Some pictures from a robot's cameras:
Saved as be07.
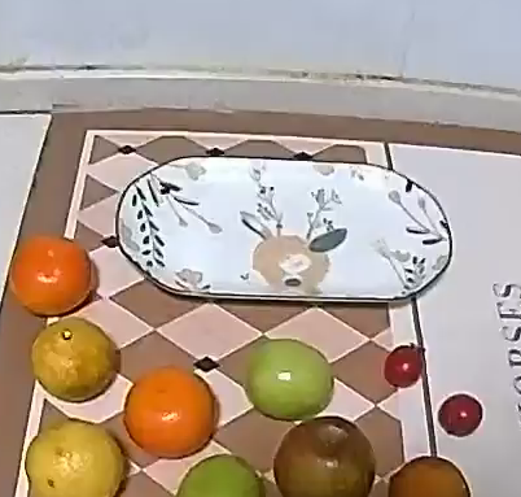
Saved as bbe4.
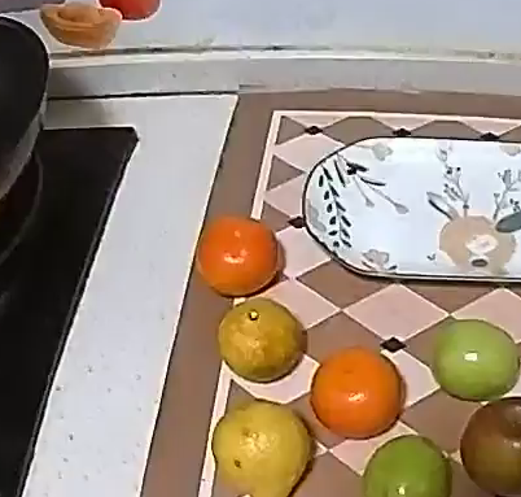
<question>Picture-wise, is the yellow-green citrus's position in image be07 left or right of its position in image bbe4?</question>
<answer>Left</answer>
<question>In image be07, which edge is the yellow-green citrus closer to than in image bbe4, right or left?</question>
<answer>Left</answer>
